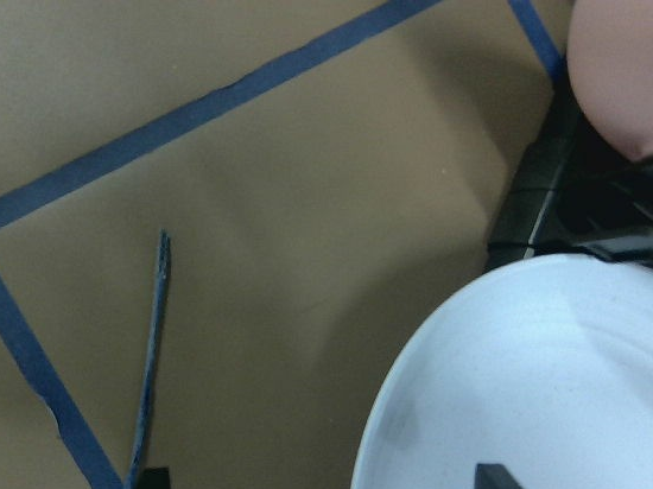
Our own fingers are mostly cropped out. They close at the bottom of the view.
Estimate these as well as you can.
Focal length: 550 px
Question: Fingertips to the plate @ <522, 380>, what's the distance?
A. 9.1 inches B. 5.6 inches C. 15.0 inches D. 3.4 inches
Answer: D

